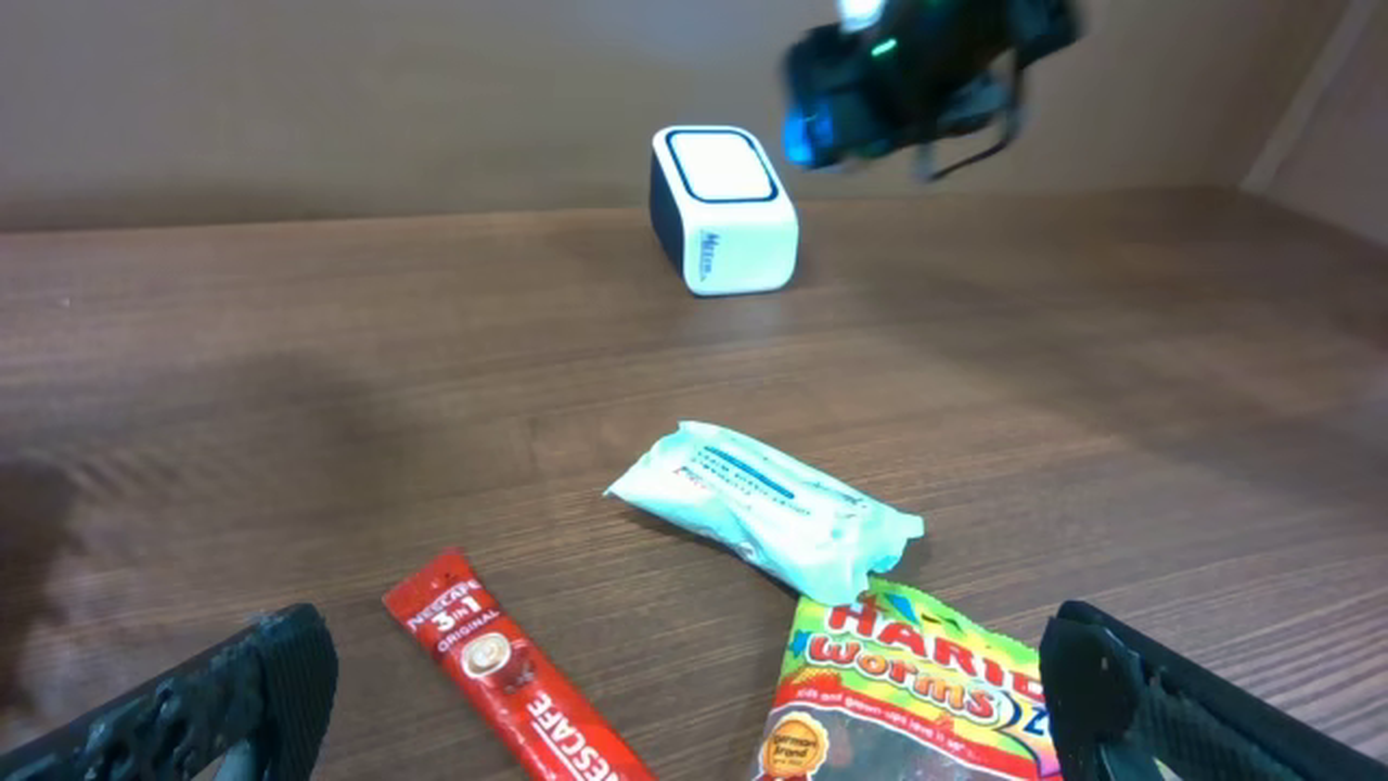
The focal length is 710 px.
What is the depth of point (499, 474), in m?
0.349
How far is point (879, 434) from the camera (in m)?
0.405
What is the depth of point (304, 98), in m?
0.507
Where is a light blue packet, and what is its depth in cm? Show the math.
Pixel: (721, 484)
Opposite edges: (645, 455), (887, 568)
Size in the image = sqrt((887 - 645)^2 + (568 - 455)^2) = 267 px
Real size ≈ 12.0 cm
Depth = focal length * real size / size in the image = 710 * 12.0 / 267 = 31.9 cm
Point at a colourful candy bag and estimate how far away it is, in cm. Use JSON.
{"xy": [907, 703], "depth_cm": 24.0}
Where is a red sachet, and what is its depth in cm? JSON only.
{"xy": [551, 727], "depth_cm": 23.9}
